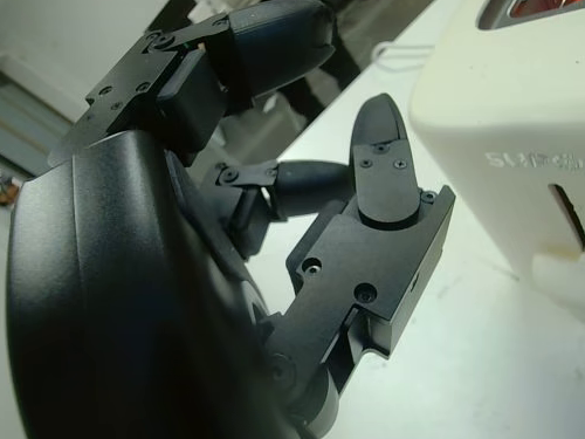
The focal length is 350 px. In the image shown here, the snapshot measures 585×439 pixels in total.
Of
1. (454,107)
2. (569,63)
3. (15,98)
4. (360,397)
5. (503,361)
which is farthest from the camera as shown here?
(15,98)

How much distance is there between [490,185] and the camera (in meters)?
0.142

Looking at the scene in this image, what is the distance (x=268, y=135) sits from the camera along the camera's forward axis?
232.6 centimetres

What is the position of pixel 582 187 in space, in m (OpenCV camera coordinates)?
(0.093, -0.010, 0.115)

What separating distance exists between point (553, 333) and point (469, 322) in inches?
1.80

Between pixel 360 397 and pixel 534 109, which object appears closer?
pixel 534 109

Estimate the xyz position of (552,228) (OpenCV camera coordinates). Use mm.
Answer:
(103, 4, 142)

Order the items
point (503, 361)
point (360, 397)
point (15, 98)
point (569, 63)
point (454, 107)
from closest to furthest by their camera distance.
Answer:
1. point (569, 63)
2. point (454, 107)
3. point (503, 361)
4. point (360, 397)
5. point (15, 98)

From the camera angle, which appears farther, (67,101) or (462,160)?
(67,101)

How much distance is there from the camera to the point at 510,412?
0.196m

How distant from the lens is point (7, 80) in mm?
3161

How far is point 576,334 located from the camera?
0.198 meters

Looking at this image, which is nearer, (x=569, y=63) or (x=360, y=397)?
(x=569, y=63)

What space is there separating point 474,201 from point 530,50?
0.064 meters

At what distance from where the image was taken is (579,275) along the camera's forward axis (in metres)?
0.146

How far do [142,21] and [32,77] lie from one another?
1257 mm

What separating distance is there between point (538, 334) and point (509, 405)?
0.148 ft

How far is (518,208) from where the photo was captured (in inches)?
5.64

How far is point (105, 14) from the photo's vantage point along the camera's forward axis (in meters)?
2.976

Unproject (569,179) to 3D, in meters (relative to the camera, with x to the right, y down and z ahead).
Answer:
(0.088, -0.013, 0.115)

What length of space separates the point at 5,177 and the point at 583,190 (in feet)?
9.023

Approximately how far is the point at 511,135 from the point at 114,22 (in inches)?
147.59

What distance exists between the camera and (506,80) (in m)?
0.120
